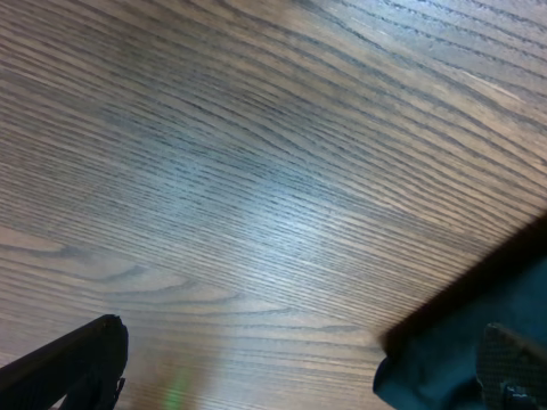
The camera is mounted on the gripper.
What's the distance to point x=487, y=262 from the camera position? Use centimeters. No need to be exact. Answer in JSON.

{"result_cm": 20}

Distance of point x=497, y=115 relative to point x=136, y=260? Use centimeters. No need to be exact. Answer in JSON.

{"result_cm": 20}

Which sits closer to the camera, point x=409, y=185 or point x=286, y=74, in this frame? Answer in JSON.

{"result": "point x=286, y=74"}

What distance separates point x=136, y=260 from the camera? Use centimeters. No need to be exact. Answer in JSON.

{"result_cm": 22}

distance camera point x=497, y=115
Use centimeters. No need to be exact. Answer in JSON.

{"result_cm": 16}

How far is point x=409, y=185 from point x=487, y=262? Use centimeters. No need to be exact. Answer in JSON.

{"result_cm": 8}

